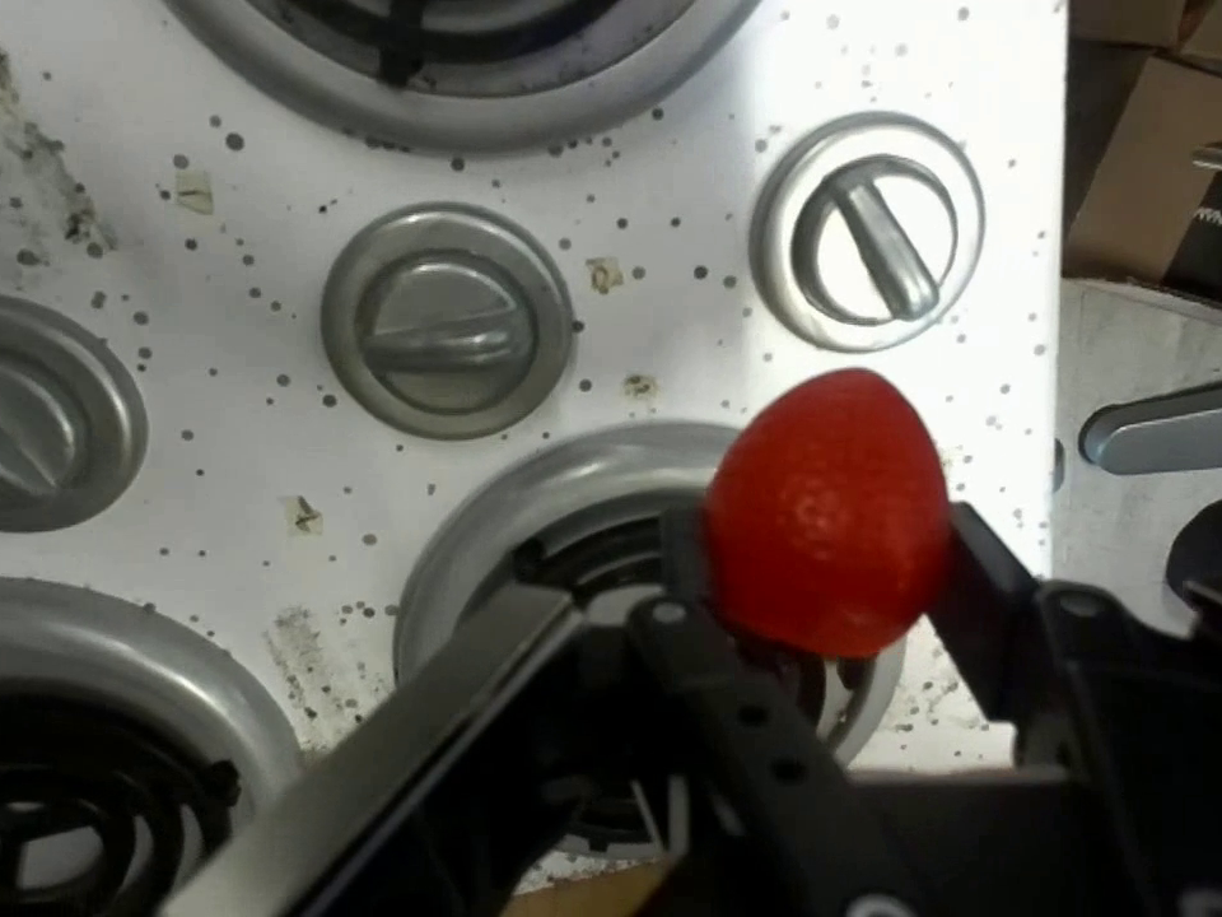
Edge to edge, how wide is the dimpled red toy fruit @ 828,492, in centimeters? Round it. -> about 4 centimetres
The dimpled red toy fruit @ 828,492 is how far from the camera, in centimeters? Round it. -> about 15 centimetres
